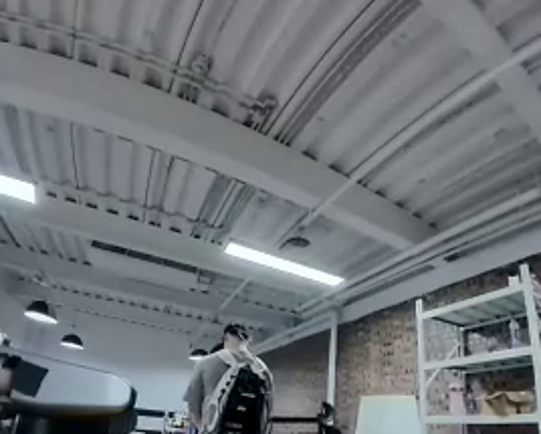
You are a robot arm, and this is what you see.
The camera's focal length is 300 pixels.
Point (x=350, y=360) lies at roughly 377 centimetres from the camera.
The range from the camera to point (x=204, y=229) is 374 centimetres.
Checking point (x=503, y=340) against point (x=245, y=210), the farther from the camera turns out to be point (x=245, y=210).
